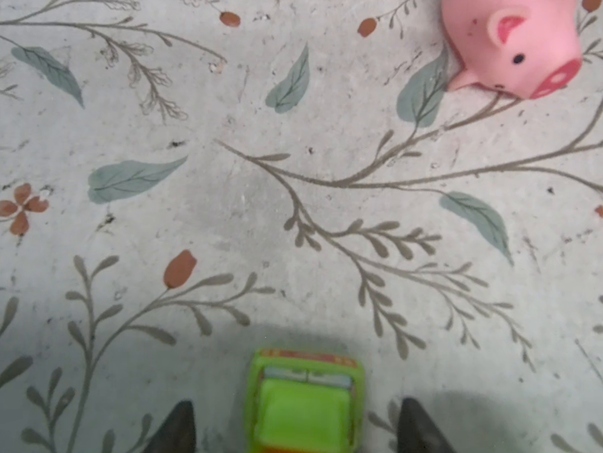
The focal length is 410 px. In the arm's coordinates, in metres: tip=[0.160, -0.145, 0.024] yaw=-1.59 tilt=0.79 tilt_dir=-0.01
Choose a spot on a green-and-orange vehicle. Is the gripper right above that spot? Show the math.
Green-and-orange vehicle: at (301, 425)
Spot straight below the gripper: (291, 427)
Offset right in the image ≈ 0.002 m
Offset up in the image ≈ 0.002 m
Image right, in the arm's axes = (cos(yaw), sin(yaw)) = (cos(-1.59), sin(-1.59)) = (-0.019, -1.000)
Image up, in the arm's axes = (-sin(yaw), cos(yaw)) = (1.000, -0.019)
Move = offset right × image right + offset up × image up = 0.002 × (-0.019, -1.000) + 0.002 × (1.000, -0.019) = (0.002, -0.002) m
Goal = tip + move = (0.160, -0.145) + (0.002, -0.002) = (0.162, -0.147) m
Length of the move = √(0.002² + (-0.002)²) = 0.003 m
Lined up (within 0.02 m)? 0.003 < 0.02, so yes
